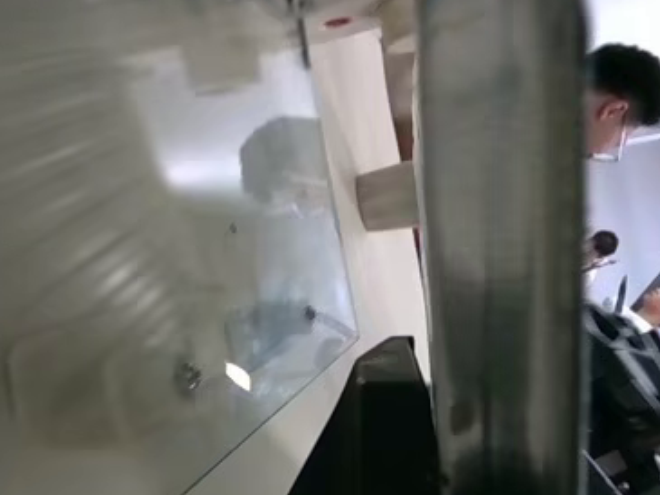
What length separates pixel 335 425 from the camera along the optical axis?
7.2 cm

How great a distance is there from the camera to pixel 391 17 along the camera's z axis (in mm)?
389

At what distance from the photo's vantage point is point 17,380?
14.7 centimetres

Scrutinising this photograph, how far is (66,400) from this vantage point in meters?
0.159

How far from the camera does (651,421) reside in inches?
8.85

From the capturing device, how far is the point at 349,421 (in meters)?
0.072

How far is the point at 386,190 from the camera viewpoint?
51.6 cm

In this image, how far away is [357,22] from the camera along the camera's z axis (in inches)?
15.47

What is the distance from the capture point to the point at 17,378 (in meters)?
0.147
